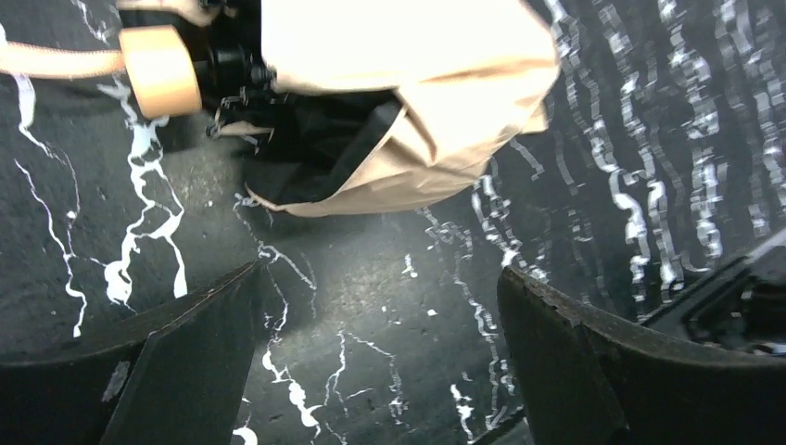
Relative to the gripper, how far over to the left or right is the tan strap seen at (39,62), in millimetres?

Something like 150 mm left.

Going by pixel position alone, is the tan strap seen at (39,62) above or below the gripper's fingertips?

The tan strap seen at (39,62) appears above the gripper's fingertips in the photo.

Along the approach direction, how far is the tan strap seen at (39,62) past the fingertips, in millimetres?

About 84 mm, forward only.

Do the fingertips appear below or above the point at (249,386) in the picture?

The fingertips appear above the point at (249,386) in the picture.

